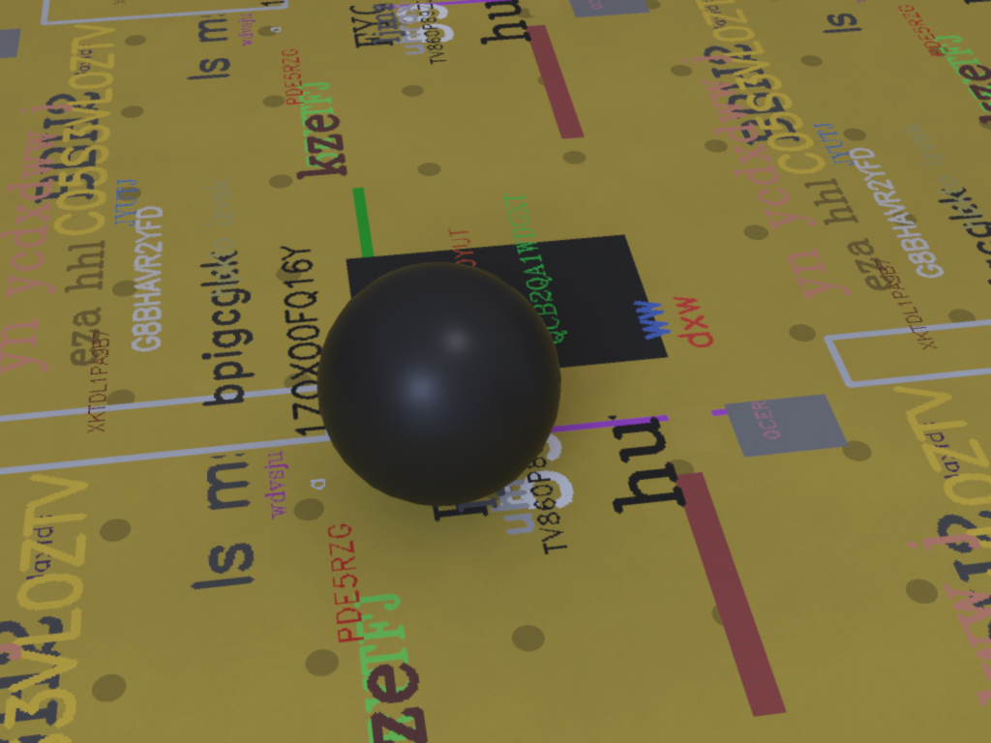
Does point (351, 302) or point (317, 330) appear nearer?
point (351, 302)

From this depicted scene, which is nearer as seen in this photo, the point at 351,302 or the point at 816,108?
the point at 351,302

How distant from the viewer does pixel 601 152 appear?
360 mm

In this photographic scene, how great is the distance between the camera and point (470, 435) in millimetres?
249

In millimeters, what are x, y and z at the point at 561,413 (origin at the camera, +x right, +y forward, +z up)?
(13, 294, -8)

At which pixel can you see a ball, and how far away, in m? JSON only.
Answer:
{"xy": [438, 384], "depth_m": 0.247}

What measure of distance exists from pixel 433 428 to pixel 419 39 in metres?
0.178

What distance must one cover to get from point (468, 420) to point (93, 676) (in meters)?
0.074

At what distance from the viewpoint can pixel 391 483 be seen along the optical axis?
0.844ft

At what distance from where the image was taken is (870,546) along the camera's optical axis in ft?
0.884

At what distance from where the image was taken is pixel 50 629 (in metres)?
0.254

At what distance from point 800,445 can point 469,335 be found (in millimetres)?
76

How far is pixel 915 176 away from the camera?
0.353 meters

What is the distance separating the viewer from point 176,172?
0.352 meters

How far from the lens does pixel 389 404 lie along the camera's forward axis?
248mm

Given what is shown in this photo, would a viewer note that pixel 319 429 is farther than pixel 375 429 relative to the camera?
Yes

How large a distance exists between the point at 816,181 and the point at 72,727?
0.674 feet

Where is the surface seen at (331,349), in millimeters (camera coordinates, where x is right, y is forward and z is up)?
(-28, 258, 4)
